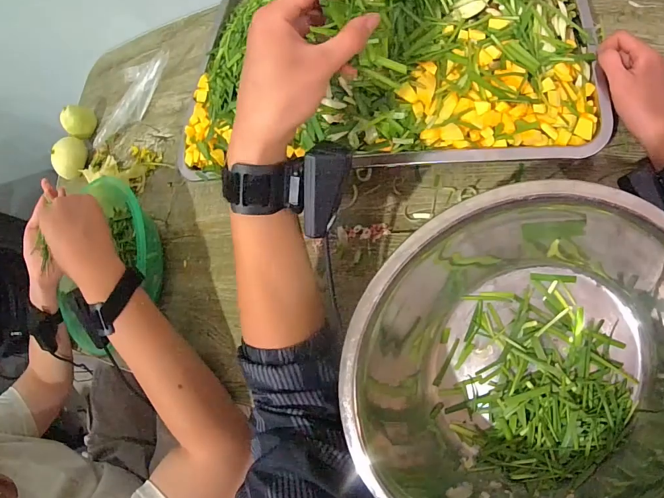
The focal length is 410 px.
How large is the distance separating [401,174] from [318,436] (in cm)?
26.6

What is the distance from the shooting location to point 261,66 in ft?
0.841

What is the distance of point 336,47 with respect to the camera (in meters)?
0.260

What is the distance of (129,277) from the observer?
16.98 inches

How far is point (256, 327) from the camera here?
0.323 meters

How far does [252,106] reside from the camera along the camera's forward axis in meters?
0.265

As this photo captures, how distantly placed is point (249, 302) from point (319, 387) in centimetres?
9.1

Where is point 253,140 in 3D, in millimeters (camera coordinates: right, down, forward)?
(-56, -72, 269)

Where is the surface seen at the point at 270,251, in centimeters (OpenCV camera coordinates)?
(-4.7, 0.3, 30.8)

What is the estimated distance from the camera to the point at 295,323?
322mm

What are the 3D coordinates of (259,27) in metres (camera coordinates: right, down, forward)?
(-0.058, -0.150, 0.250)

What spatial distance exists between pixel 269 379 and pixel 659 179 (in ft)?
1.229

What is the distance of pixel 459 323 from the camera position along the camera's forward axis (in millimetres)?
369

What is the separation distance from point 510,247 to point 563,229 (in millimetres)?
72

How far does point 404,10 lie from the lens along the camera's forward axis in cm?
33.3

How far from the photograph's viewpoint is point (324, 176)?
11.34 inches
